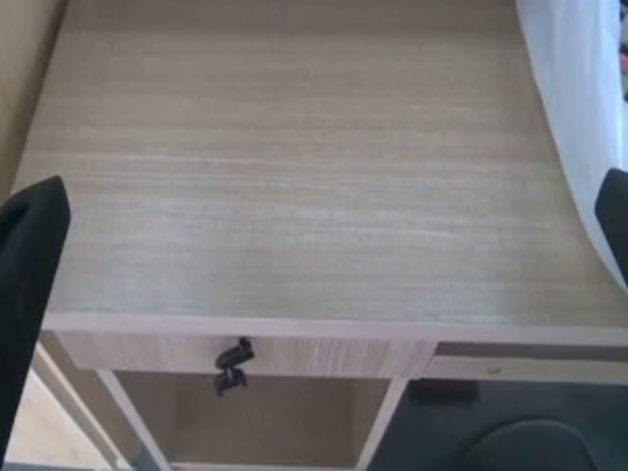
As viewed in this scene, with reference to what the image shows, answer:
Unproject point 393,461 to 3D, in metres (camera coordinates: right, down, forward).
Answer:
(0.119, 0.350, 1.070)

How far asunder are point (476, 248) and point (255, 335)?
160mm

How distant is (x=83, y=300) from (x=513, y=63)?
38.6 cm

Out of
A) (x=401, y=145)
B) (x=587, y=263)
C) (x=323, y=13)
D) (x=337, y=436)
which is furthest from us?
(x=337, y=436)

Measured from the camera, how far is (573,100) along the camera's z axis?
452 mm

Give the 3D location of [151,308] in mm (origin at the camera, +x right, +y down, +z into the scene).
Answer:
(-104, 47, 427)

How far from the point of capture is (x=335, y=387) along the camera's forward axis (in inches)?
39.43

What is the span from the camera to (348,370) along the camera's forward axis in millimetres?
556

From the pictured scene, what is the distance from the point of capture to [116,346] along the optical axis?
507 millimetres

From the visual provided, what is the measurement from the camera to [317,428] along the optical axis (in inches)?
38.12

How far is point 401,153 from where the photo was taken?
0.509 m

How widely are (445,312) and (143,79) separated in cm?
29.2

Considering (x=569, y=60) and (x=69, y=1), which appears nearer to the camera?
(x=569, y=60)

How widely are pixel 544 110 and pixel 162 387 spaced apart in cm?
56.4

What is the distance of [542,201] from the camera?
1.630ft

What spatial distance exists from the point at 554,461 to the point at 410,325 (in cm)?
78.3

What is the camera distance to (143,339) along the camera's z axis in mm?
498

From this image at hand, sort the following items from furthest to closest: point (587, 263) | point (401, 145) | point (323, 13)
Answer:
point (323, 13)
point (401, 145)
point (587, 263)

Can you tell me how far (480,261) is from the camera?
18.33 inches

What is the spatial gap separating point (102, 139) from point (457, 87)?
0.917ft

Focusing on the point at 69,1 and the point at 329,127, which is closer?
the point at 329,127

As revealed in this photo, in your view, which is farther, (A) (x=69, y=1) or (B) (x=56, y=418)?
(B) (x=56, y=418)

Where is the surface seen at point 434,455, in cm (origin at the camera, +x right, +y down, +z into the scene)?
(18.4, 34.3, 108.2)
